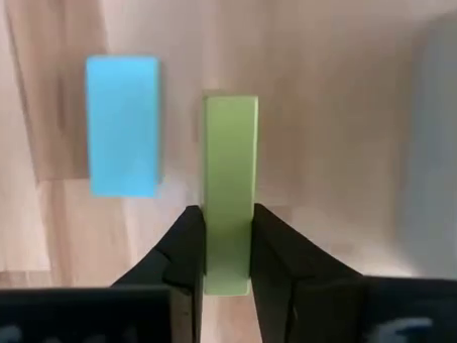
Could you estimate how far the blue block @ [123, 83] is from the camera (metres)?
Estimated at 0.137 m.
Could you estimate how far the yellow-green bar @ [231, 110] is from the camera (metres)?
Estimated at 0.085 m.
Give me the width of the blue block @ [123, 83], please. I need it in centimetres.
Roughly 3.1 cm.
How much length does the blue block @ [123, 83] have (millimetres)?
Maybe 61 mm.
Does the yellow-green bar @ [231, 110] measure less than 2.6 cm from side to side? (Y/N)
Y
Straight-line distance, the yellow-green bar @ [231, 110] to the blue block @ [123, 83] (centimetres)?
About 6.8 cm apart.
